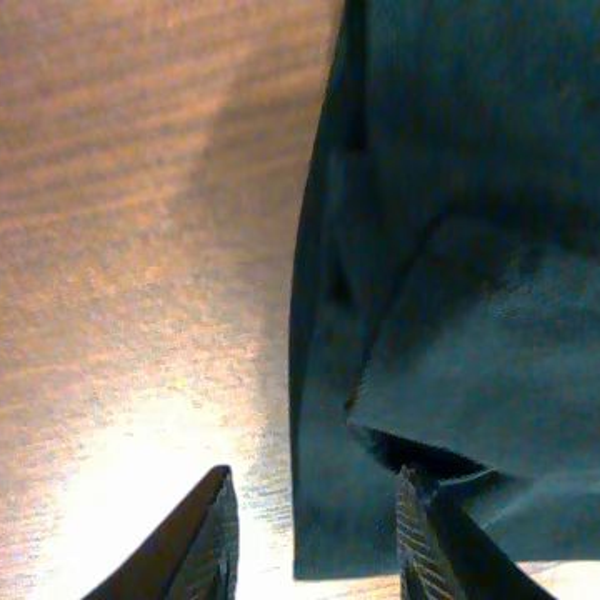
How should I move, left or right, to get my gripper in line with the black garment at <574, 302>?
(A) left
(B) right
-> B
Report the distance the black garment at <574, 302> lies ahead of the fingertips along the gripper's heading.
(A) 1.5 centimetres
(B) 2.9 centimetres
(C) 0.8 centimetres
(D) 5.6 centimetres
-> D
